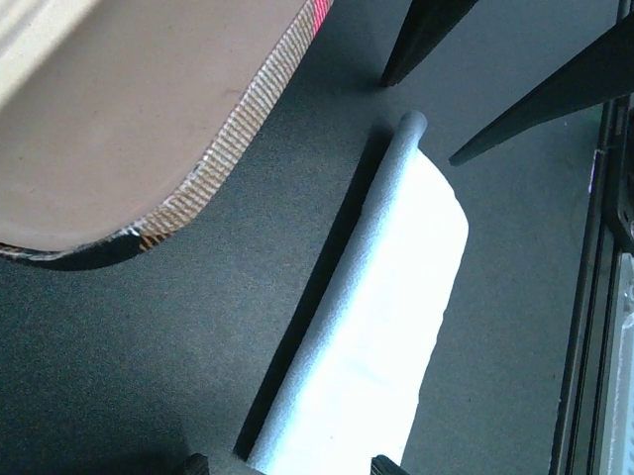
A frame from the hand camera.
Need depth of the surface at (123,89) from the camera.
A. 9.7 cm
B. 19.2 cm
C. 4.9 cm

A

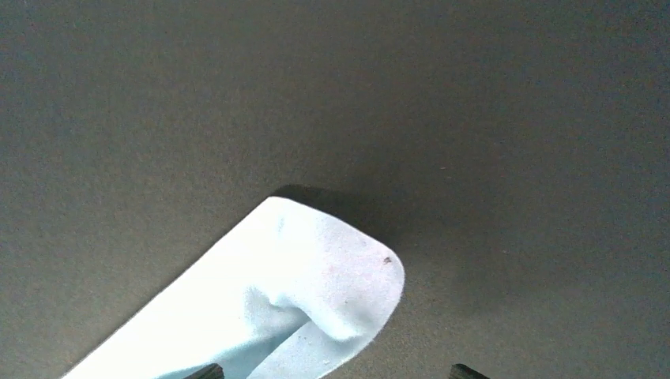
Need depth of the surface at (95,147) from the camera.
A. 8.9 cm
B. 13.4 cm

B

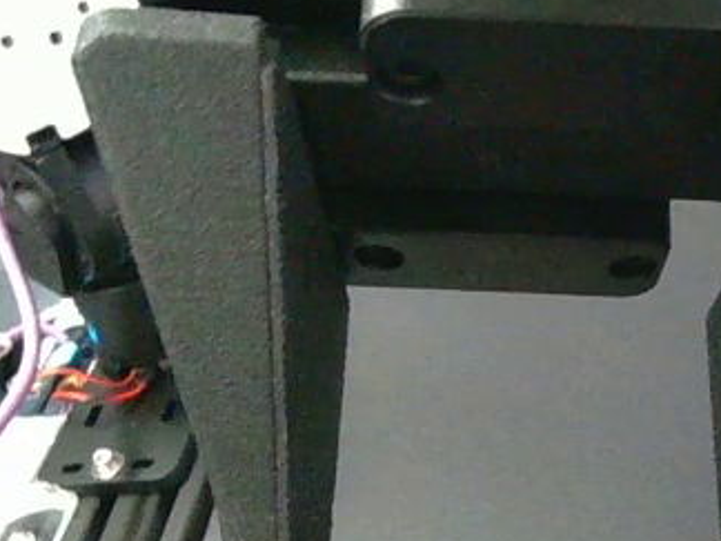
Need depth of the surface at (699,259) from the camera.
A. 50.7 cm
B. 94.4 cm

A

